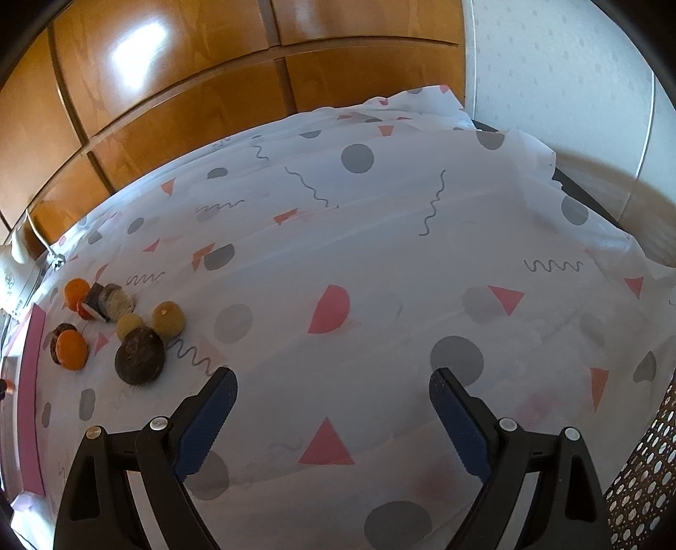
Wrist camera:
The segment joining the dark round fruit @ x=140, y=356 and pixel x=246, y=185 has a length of 223 millimetres.
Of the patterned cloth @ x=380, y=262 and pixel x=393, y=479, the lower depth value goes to pixel x=393, y=479.
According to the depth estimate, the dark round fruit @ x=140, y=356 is 136 millimetres from the camera.
